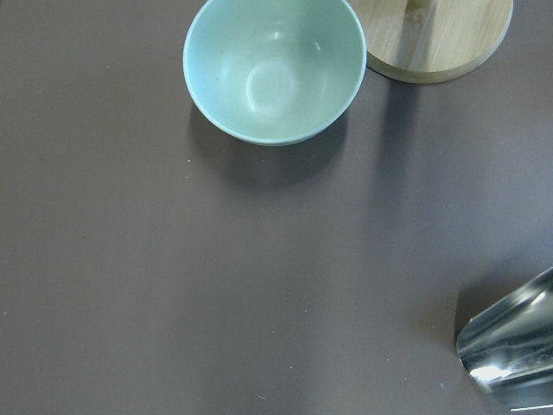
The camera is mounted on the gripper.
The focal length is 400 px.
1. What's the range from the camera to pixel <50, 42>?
The camera is 0.37m from pixel <50, 42>.
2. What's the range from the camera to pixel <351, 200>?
The camera is 0.33m from pixel <351, 200>.
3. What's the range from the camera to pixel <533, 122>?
The camera is 0.33m from pixel <533, 122>.
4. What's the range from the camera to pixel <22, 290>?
The camera is 0.34m from pixel <22, 290>.
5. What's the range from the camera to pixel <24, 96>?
The camera is 0.36m from pixel <24, 96>.
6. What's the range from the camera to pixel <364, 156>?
The camera is 0.33m from pixel <364, 156>.
